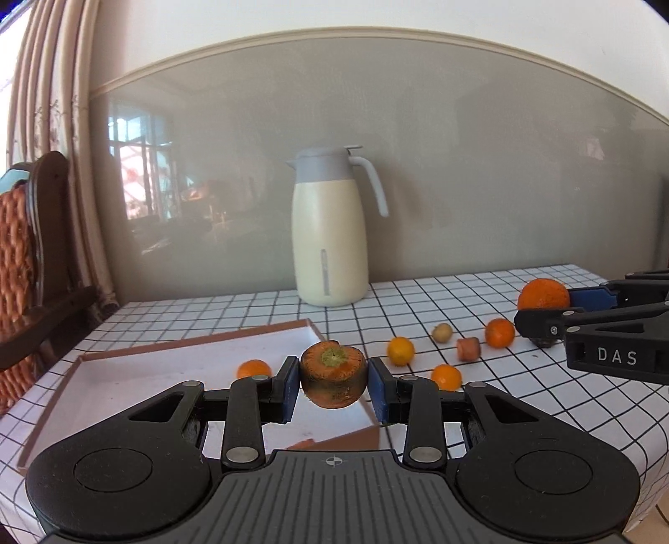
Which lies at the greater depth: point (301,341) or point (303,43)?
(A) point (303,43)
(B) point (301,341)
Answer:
A
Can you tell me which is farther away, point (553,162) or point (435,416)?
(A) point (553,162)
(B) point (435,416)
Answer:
A
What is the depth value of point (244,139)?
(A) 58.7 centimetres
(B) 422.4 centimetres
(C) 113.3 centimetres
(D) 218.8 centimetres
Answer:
A
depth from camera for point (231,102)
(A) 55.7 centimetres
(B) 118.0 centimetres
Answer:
A
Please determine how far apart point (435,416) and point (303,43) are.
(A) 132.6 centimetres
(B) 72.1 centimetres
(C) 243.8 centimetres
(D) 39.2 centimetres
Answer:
B
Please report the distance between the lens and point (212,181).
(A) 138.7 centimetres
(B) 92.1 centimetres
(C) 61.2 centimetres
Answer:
C
